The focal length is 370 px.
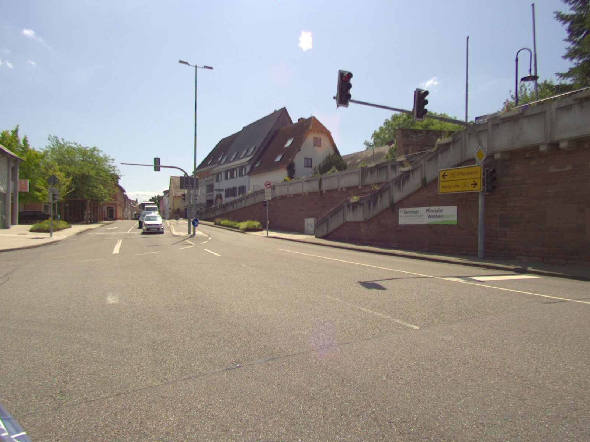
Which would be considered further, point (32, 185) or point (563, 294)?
point (32, 185)

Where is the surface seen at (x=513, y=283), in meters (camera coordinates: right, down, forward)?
(5.37, 1.50, 9.28)

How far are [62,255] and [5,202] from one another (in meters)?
20.0

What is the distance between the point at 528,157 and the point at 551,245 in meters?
3.15

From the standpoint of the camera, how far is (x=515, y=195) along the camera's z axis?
1400 cm

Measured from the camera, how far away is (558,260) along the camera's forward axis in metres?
12.8

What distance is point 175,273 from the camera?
993 cm

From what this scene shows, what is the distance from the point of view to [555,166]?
42.2 feet

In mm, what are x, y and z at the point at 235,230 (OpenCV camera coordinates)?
(-6207, 1001, 38353)

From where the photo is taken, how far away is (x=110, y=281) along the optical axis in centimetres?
884

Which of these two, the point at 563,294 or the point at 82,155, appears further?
the point at 82,155

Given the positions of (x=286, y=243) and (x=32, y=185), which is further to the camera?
(x=32, y=185)

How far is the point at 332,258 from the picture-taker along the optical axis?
1478cm

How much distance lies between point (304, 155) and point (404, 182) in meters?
27.8

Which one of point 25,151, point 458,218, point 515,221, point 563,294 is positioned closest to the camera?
point 563,294

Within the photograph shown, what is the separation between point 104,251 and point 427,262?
14.3m

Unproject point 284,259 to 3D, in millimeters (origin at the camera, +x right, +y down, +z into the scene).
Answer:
(-384, 1379, 13440)

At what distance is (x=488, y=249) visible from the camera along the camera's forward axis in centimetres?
1489

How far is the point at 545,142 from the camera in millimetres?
12543

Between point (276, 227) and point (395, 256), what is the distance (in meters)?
21.3

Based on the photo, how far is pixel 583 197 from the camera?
12.2 m

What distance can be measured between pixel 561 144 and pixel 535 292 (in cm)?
742

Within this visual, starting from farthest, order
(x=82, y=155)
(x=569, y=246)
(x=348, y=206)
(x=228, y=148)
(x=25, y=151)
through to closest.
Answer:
(x=228, y=148)
(x=82, y=155)
(x=25, y=151)
(x=348, y=206)
(x=569, y=246)
